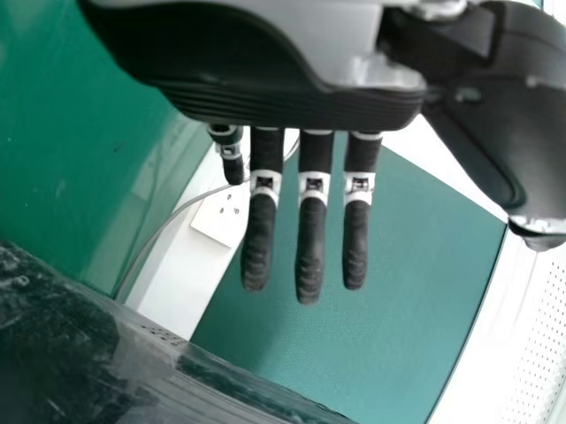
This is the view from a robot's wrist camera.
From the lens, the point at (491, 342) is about 0.570 m away.
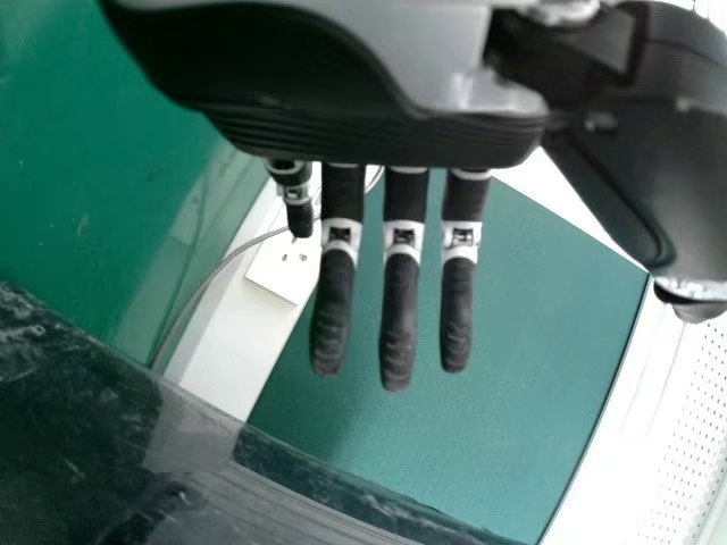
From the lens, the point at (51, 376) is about 0.137 m away.
